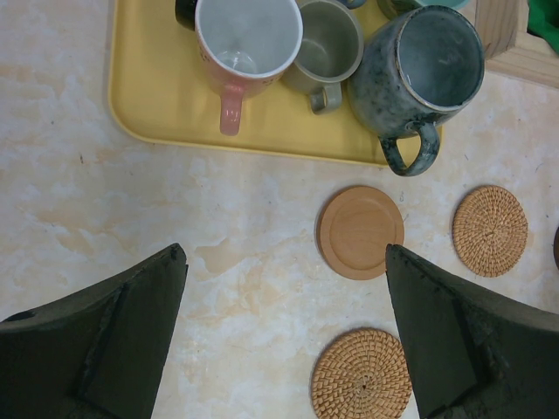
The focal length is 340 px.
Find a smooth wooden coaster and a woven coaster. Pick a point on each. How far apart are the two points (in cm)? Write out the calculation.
Smooth wooden coaster: pixel (360, 222), depth: about 32.6 cm
Woven coaster: pixel (490, 226), depth: about 36.6 cm
Difference in the image plane: about 15.1 cm
Depth difference = 36.6 - 32.6 = 4.0 cm
Distance = sqrt(difference in the image plane^2 + depth difference^2) = sqrt(15.1^2 + 4.0^2) = 15.6 cm
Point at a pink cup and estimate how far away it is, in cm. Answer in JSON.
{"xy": [249, 38], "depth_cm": 27.4}
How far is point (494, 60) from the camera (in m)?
0.35
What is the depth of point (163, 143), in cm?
27.4
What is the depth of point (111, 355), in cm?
8.7
